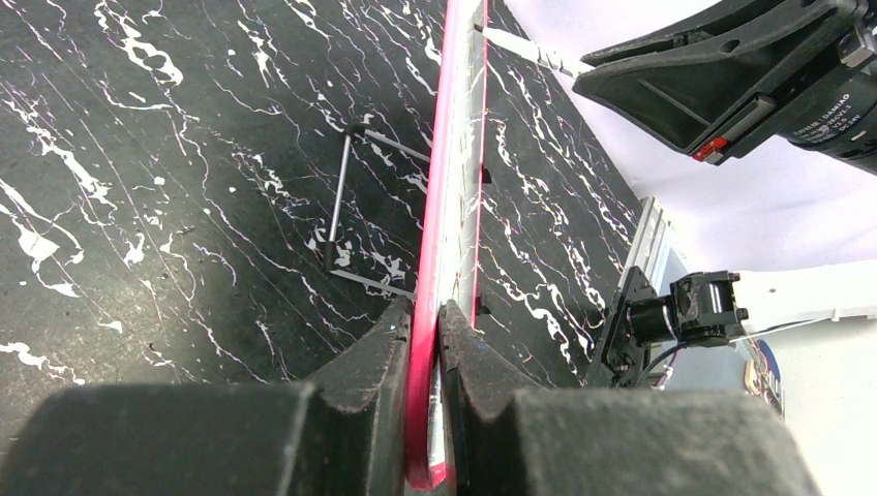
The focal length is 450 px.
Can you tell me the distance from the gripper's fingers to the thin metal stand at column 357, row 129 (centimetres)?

31.5

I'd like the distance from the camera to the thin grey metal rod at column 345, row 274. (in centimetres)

37.4

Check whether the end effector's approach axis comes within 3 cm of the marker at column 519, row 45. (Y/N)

N

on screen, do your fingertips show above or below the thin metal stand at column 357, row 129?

below

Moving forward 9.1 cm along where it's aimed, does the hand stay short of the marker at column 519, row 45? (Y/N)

Y

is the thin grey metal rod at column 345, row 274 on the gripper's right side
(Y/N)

N

